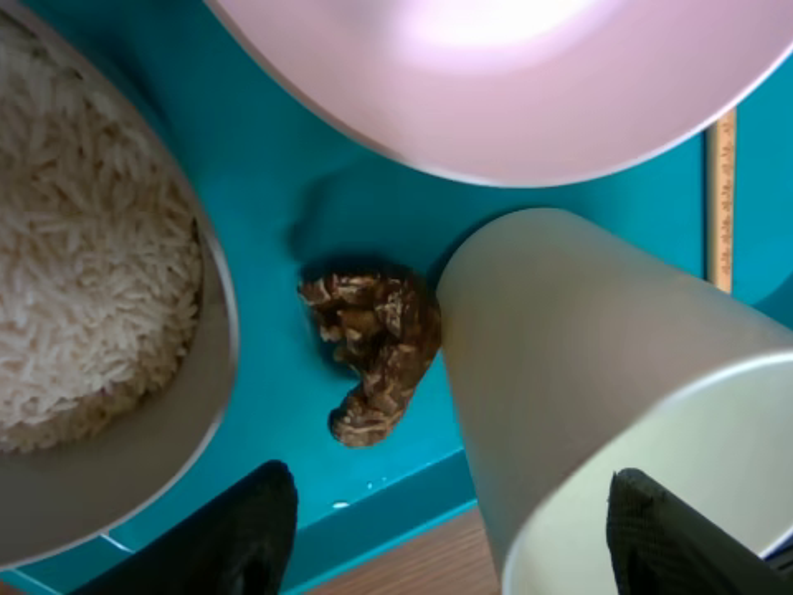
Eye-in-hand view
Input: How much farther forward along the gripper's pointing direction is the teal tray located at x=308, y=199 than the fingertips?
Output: 2.5 inches.
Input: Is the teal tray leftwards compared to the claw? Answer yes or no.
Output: Yes.
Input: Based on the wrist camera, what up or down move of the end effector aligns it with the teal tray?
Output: 1.4 inches up.
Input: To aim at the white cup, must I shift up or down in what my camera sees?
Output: Up.
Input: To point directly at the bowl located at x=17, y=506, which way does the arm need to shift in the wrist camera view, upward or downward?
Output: Down.
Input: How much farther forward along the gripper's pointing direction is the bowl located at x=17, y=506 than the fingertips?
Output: 0.5 inches.
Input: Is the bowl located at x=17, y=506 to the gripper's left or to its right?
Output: Left.
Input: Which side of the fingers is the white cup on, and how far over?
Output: 1.1 inches right.
